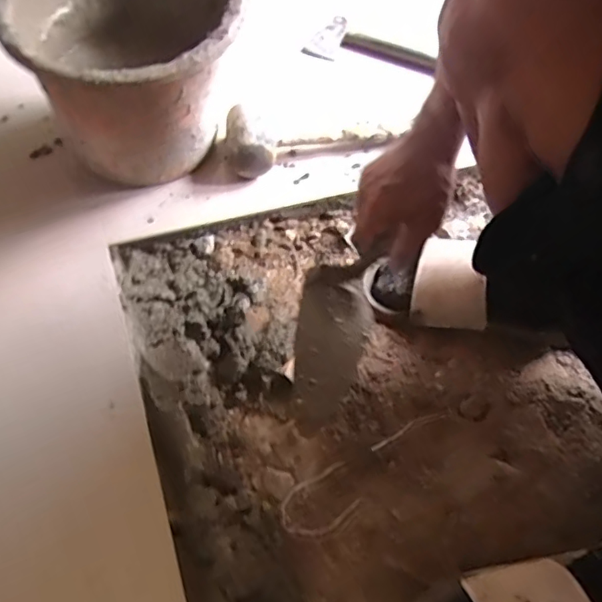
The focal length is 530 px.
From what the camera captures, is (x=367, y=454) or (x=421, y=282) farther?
(x=421, y=282)

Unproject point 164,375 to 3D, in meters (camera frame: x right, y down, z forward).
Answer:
(-0.136, 0.073, 0.511)

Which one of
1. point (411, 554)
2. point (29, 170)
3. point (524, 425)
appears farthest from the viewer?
point (29, 170)

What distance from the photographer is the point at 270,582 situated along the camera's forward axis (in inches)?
17.11

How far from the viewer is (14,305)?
49.7 centimetres

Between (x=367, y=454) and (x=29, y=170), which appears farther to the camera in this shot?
(x=29, y=170)

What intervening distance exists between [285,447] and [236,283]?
19.0 centimetres

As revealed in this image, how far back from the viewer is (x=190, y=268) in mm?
595

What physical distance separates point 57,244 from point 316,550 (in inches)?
15.91

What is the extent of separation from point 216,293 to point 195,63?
0.238 m

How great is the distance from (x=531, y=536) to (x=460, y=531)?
61 mm

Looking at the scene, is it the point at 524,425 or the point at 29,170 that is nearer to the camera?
the point at 524,425

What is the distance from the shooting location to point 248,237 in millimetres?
628

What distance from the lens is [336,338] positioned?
47.9 cm

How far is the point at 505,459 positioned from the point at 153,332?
364 mm

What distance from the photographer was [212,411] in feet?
1.692

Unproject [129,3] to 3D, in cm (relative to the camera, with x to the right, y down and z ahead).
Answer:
(-21.3, -36.9, 62.2)

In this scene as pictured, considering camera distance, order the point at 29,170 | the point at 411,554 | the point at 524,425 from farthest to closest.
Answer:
the point at 29,170 > the point at 524,425 > the point at 411,554

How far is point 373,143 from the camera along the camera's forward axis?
2.262 ft

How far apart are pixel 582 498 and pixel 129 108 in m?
0.556

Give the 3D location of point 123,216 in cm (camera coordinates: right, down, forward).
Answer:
(-20.8, -9.9, 59.5)

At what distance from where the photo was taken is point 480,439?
1.748ft

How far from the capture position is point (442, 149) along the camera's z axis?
45.3 cm
